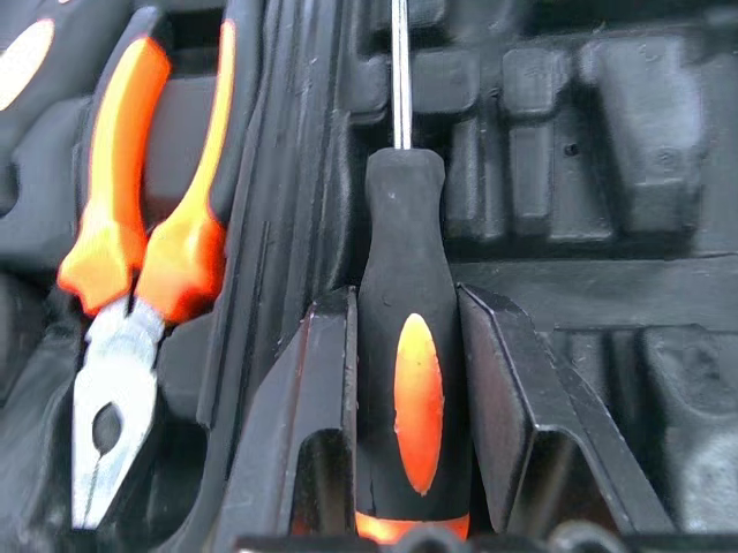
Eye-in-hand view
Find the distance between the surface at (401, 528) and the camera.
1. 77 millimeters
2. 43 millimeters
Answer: 1
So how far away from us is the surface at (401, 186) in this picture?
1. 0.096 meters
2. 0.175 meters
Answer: 1
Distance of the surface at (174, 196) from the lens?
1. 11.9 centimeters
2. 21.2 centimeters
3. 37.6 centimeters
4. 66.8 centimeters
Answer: 1
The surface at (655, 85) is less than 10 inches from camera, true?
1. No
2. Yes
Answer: 2
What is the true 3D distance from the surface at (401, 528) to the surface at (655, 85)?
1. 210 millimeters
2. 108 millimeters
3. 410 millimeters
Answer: 2
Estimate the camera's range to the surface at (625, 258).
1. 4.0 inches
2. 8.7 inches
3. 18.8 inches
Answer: 1
